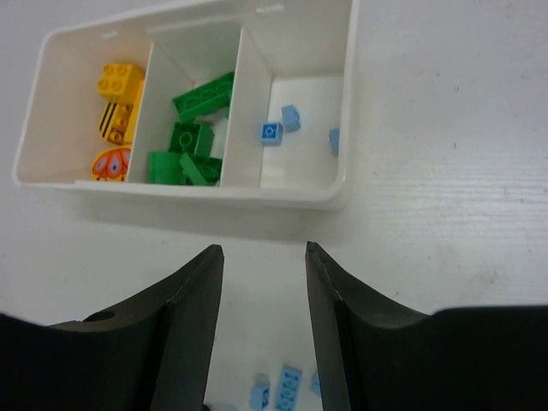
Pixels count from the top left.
Q: Picture a shutter sliding down over the image from the top. Which gets covered first: the light blue brick located at (259,393) or the block located at (289,115)?
A. the light blue brick
B. the block
A: B.
Q: Compared with the block located at (289,115), does the light blue brick located at (259,393) have more room between it and the photo's top edge?
A. yes
B. no
A: A.
